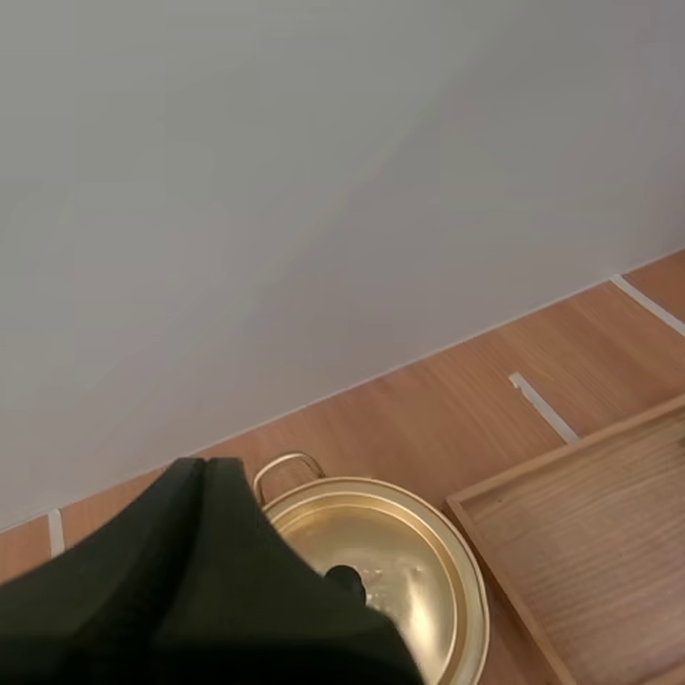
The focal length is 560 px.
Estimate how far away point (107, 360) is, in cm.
41.3
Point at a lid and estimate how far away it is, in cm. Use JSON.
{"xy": [368, 527], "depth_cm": 38.1}
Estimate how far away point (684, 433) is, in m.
0.443
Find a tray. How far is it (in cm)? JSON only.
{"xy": [591, 535], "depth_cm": 40.5}
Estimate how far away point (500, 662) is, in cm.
37.2
